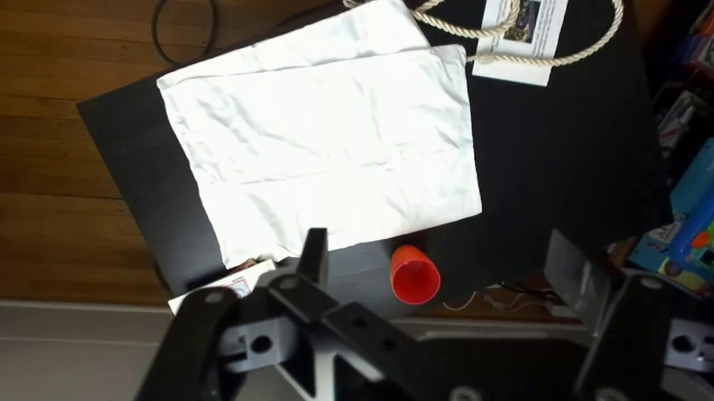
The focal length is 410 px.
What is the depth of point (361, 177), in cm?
68.8
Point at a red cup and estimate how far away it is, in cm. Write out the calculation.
Location: (414, 278)
Edges: (415, 246), (415, 304)
Size in pixels = 304 - 246 = 58 px
True size: about 9.8 cm
Depth = focal length * true size / size in pixels = 410 * 9.8 / 58 = 69.3 cm
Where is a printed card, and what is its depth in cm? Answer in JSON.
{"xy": [507, 73], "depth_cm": 66.0}
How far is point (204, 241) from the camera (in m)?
0.719
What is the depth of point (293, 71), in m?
0.647
